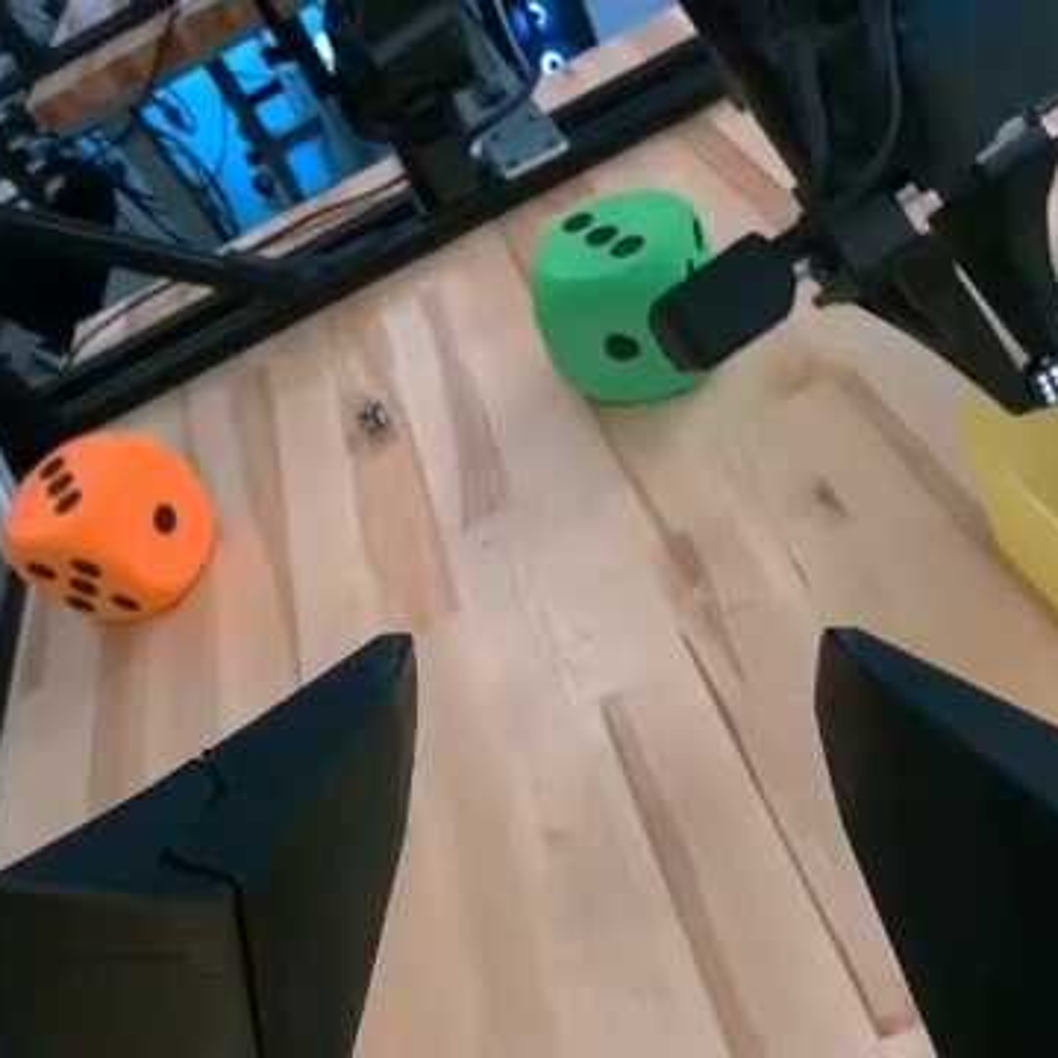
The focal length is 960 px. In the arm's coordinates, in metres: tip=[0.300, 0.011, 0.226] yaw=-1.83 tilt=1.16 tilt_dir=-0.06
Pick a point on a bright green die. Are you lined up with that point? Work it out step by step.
Bright green die: pixel (621, 248)
Where the gripper would land if it went straight down: below the image
Offset right in the image ≈ -0.040 m
Offset up in the image ≈ 0.350 m
Image right, in the arm's axes = (cos(yaw), sin(yaw)) = (cos(-1.83), sin(-1.83)) = (-0.256, -0.967)
Image up, in the arm's axes = (-sin(yaw), cos(yaw)) = (0.967, -0.256)
Move = offset right × image right + offset up × image up = -0.040 × (-0.256, -0.967) + 0.350 × (0.967, -0.256) = (0.349, -0.051) m
Target = tip + move = (0.300, 0.011) + (0.349, -0.051) = (0.649, -0.040) m
Length of the move = √(0.349² + (-0.051)²) = 0.353 m
Lined up (within 0.02 m)? 0.353 ≥ 0.02, so no
